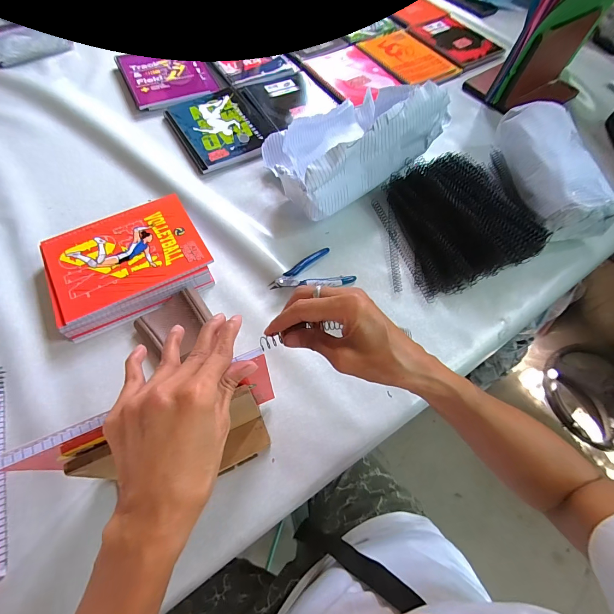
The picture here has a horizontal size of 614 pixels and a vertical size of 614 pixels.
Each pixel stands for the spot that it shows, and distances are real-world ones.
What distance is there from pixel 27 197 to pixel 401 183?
63.1 centimetres

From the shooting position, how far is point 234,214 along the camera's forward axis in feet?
1.711

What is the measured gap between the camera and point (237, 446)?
1.201 ft

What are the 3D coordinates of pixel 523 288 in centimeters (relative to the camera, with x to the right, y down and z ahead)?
(33.2, -2.9, 49.4)

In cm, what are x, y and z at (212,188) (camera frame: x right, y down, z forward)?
(-16.7, -21.0, 56.8)

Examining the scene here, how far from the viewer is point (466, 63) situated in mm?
775

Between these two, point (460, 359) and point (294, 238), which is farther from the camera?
point (294, 238)

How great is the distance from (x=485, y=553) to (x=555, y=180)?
3.873 ft

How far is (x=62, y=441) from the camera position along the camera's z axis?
0.228 meters

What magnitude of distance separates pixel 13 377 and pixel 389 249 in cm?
53.7

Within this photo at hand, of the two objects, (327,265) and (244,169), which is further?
(244,169)

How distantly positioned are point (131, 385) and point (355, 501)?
1.321 feet

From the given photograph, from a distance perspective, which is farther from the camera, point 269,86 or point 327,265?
point 269,86

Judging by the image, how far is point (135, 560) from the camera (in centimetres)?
18.3

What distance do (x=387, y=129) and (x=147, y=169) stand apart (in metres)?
0.420

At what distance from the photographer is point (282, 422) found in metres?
0.388

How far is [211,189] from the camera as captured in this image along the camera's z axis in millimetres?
561

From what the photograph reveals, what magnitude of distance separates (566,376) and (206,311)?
156.4 cm

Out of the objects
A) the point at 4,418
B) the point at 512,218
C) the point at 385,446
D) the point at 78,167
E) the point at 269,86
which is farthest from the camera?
the point at 385,446

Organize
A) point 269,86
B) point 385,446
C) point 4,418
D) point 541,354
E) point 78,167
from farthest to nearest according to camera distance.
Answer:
point 541,354, point 385,446, point 269,86, point 78,167, point 4,418

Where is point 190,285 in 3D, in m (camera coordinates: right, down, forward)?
(-0.164, -0.030, 0.451)

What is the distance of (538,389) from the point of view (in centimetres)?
130.6

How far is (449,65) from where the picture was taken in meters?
0.764
